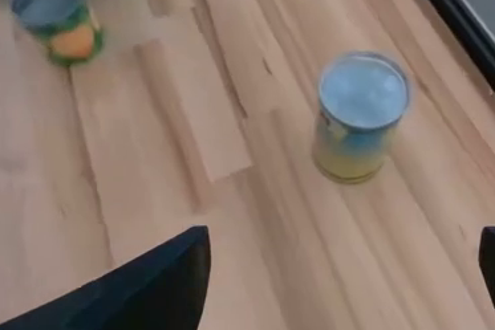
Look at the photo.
In this image, the can sits on the gripper's right.
Only counting the approach direction, the can is forward of the fingertip plane by 20.7 centimeters.
